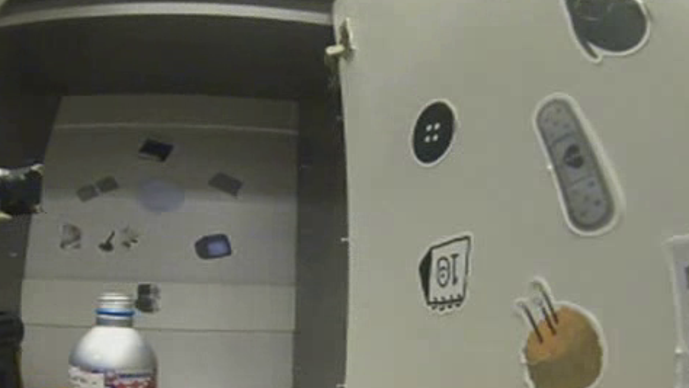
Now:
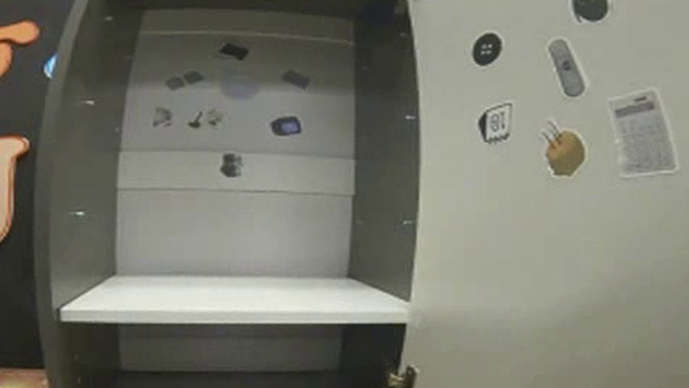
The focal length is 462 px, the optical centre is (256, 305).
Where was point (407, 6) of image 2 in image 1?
[339, 75]
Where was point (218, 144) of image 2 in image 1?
[133, 271]
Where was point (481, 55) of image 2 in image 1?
[425, 145]
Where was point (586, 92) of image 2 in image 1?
[618, 219]
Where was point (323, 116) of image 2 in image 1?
[257, 232]
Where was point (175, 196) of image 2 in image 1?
[83, 336]
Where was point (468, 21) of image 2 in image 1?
[408, 86]
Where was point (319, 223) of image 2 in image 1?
[251, 367]
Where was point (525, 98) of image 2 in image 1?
[493, 228]
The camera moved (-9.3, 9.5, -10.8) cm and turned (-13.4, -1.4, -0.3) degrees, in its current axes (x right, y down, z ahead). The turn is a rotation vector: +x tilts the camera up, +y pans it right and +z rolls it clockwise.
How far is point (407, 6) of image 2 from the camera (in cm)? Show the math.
Match in image 1: (339, 75)
Lens distortion: too large to triangulate
Depth ~ 42.3 cm
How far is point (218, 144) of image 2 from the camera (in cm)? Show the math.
Match in image 1: (133, 271)
Lens distortion: too large to triangulate
Depth ~ 69.8 cm
